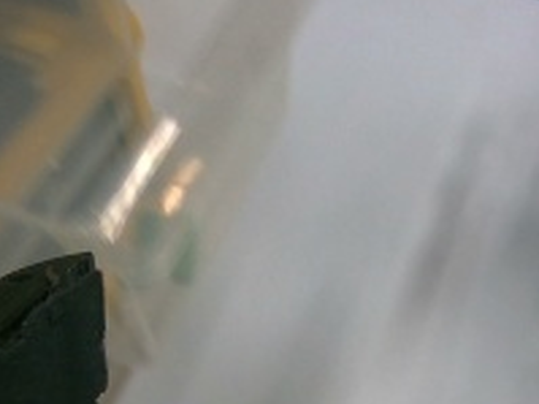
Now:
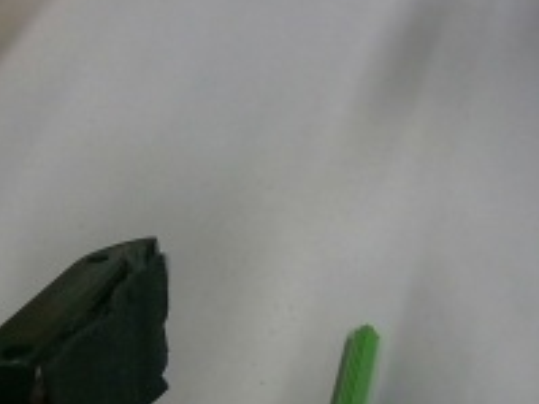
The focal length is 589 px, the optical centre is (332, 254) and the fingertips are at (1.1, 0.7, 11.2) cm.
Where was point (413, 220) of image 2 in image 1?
[426, 389]
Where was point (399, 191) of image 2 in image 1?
[418, 370]
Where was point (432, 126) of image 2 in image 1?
[439, 327]
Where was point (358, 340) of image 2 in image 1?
out of view
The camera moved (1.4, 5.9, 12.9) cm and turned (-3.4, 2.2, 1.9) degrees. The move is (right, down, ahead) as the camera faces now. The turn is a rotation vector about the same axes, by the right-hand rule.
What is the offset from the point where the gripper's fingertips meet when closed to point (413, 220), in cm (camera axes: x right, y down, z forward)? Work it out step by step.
Match in image 1: (426, 389)
Lens distortion: small
With the camera's turn undone = (426, 389) rotated by (3.4, -2.2, -1.9) degrees = (406, 349)
Disparity in y = 349 − 220 = 129 px
Pixels from centre = 349 − 254 = 95 px
Depth = (focal length × move down − pixels from centre × move ahead) ÷ disparity = (589 × 5.9 − 95 × 12.9) ÷ 129 = (3475.1 − 1225.5) ÷ 129 = 2249.6 ÷ 129 = 17.4 cm
Right of the camera = (x − centre x) × depth ÷ focal length = (413 − 332) × 17.4 ÷ 589 = 2.4 cm
Down from the camera = (y − centre y) × depth ÷ focal length = (220 − 254) × 17.4 ÷ 589 = -1.0 cm
Offset = (right, down, depth) − fingertips = (2.4, -1.0, 17.4) − (1.1, 0.7, 11.2) = (1.3, -1.7, 6.2) cm
Would the fingertips close on that exact spot? no
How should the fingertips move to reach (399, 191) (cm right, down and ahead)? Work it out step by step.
Match in image 1: (418, 370)
Lens distortion: small
With the camera's turn undone = (418, 370) rotated by (3.4, -2.2, -1.9) degrees = (397, 331)
Disparity in y = 331 − 191 = 140 px
Pixels from centre = 331 − 254 = 77 px
Depth = (focal length × move down − pixels from centre × move ahead) ÷ disparity = (589 × 5.9 − 77 × 12.9) ÷ 140 = (3475.1 − 993.3) ÷ 140 = 2481.8 ÷ 140 = 17.7 cm
Right of the camera = (x − centre x) × depth ÷ focal length = (399 − 332) × 17.7 ÷ 589 = 2.0 cm
Down from the camera = (y − centre y) × depth ÷ focal length = (191 − 254) × 17.7 ÷ 589 = -1.9 cm
Offset = (right, down, depth) − fingertips = (2.0, -1.9, 17.7) − (1.1, 0.7, 11.2) = (0.9, -2.6, 6.5) cm
Would the fingertips close on that exact spot? no
